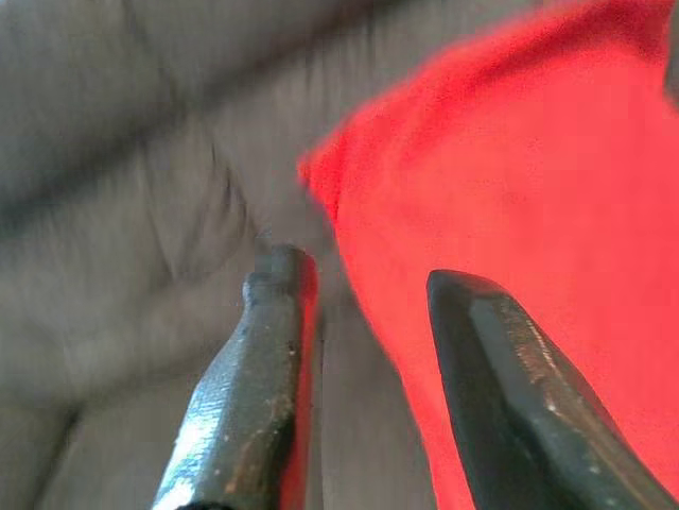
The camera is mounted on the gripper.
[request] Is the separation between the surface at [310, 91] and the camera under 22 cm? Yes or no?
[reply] no
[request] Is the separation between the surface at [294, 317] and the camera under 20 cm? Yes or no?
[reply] yes
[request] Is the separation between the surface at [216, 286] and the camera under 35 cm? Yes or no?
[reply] no
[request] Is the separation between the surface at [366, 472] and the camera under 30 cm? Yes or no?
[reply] no
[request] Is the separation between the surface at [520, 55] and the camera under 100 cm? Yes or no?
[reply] yes
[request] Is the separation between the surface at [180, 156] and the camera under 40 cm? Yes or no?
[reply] no
